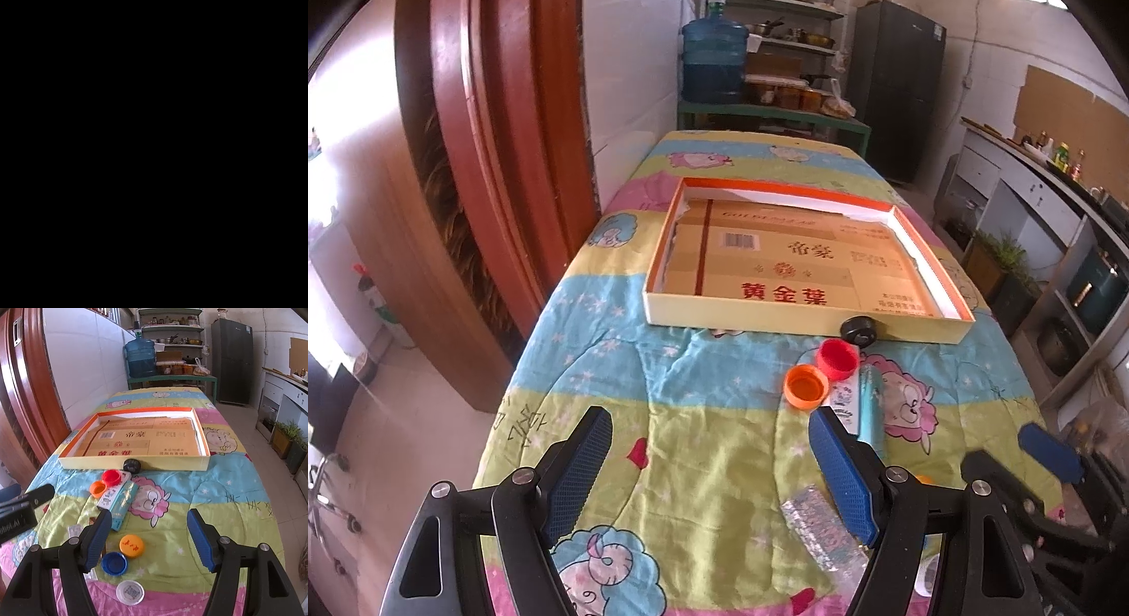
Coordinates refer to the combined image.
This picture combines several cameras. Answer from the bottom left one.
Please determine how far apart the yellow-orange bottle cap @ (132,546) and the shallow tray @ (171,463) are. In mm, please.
145

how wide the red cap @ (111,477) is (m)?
0.031

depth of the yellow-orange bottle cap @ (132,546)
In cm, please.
15.4

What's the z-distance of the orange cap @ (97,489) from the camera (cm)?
23.0

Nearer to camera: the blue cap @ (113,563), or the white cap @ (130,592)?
white cap

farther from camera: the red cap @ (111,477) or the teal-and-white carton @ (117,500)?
red cap

